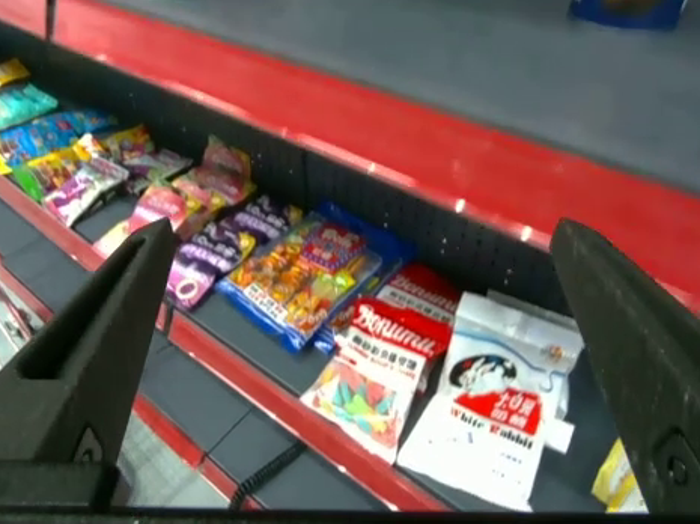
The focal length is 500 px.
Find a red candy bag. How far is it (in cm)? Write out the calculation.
Pixel: (362, 390)
Edges: (346, 432), (404, 308)
Size in the image = √((404 − 346)² + (432 − 308)²) = 137 px
Actual size ≈ 16.6 cm
Distance from the camera = focal length × actual size ÷ size in the image = 500 × 16.6 ÷ 137 = 60.6 cm
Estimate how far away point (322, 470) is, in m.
0.921
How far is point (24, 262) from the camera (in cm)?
133.6
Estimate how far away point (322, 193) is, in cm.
80.9
